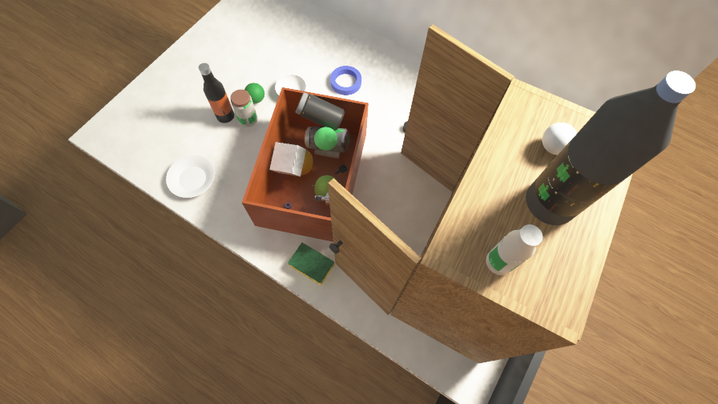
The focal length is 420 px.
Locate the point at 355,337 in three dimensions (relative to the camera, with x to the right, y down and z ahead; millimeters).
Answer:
(-15, 560, 1749)

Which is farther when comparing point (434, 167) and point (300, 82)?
point (300, 82)

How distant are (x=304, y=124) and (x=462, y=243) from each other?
0.844m

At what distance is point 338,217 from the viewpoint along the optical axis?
2.754ft

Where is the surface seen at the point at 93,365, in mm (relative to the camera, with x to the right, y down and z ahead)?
(-1053, 647, 1683)

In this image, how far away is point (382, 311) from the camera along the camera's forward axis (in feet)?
3.809

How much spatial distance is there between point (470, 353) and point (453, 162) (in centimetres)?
50.7

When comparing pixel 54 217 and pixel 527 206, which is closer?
pixel 527 206

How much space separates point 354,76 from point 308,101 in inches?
13.86

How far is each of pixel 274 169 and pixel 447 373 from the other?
2.373 ft

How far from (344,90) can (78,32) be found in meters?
1.881

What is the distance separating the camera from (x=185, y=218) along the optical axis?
1256 millimetres

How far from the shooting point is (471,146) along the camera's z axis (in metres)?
1.076

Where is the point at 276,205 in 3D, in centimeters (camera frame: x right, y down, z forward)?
(-24.7, 1.1, 127.7)

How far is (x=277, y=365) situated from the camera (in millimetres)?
1698

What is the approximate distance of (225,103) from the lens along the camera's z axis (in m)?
1.321

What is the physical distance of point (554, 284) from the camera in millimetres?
673

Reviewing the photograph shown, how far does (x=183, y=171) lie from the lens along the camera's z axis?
1.314 m

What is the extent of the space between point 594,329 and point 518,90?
4.577 feet

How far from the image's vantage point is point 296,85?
145.6 centimetres

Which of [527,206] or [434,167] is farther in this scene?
[434,167]

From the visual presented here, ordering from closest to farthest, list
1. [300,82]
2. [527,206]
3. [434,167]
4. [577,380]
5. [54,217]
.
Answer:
[527,206] → [434,167] → [300,82] → [577,380] → [54,217]

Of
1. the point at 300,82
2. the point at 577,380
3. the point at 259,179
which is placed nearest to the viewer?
the point at 259,179
